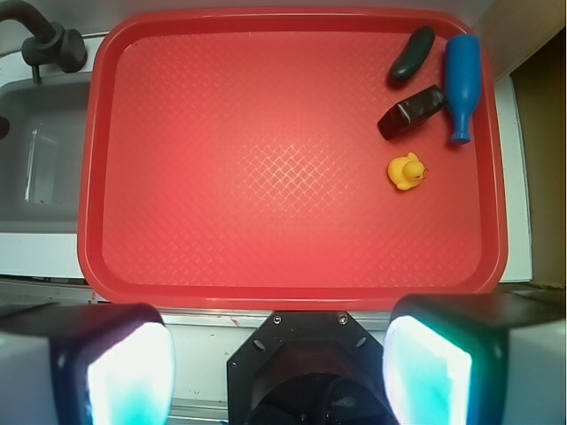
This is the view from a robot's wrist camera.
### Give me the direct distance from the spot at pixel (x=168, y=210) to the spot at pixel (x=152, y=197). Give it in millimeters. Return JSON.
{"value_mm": 20}

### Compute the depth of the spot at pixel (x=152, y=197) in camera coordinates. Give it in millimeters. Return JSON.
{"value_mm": 279}

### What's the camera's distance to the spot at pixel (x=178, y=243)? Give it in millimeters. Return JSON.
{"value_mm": 275}

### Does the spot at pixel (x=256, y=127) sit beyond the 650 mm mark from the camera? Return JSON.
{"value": false}

